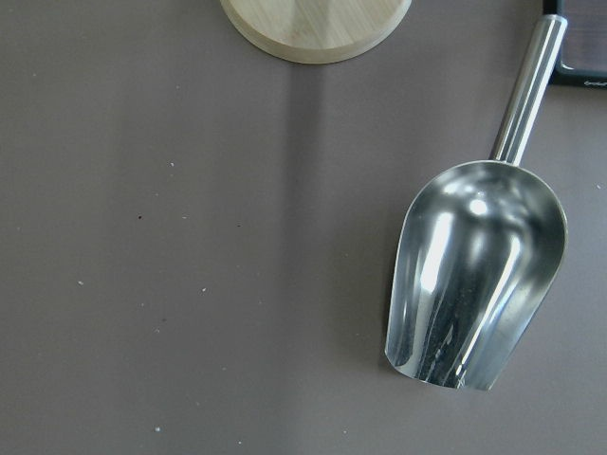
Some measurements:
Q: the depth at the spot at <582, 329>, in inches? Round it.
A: ~12 inches
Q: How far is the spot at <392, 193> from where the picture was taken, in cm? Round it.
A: ~31 centimeters
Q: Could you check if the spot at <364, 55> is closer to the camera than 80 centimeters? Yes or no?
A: yes
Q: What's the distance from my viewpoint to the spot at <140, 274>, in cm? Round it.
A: ~30 centimeters
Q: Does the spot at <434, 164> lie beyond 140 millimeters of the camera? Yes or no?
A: yes
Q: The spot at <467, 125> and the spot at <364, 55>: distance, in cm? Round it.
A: ~9 centimeters
